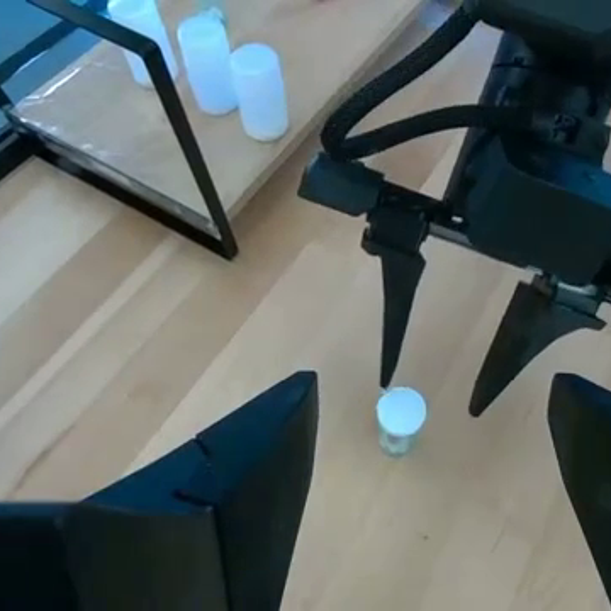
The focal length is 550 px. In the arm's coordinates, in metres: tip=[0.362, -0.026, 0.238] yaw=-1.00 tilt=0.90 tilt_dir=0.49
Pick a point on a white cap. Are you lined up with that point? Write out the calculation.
White cap: at (255, 61)
Where the gripper would land, going straight down: (362, 562)
Gap right in the image ~ -0.082 m
Gap up in the image ~ 0.287 m
Image right, in the arm's axes = (cos(yaw), sin(yaw)) = (cos(-1.00), sin(-1.00)) = (0.540, -0.841)
Image up, in the arm's axes = (-sin(yaw), cos(yaw)) = (0.841, 0.540)
Move = gap right * image right + gap up * image up = -0.082 * (0.540, -0.841) + 0.287 * (0.841, 0.540) = (0.197, 0.224) m
Target = tip + move = (0.362, -0.026) + (0.197, 0.224) = (0.559, 0.198) m
Distance to move = sqrt(0.197**2 + 0.224**2) = 0.298 m
Lined up (within 0.02 m)? 0.298 >= 0.02, so no
